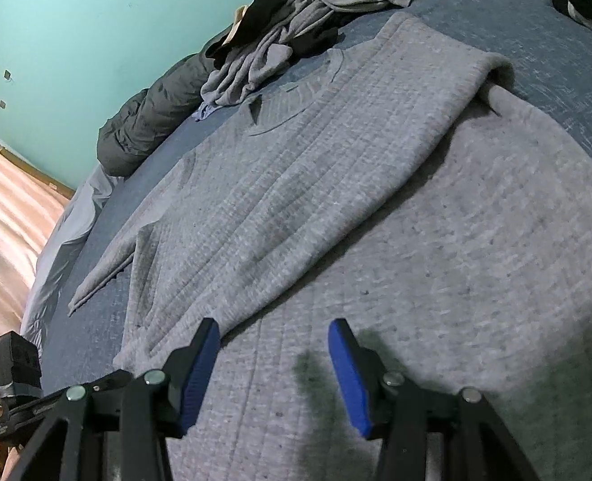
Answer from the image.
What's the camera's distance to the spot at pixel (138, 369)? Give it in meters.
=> 0.222
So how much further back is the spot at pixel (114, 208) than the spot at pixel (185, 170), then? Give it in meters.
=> 0.430
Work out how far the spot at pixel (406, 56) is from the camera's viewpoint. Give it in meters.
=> 0.213
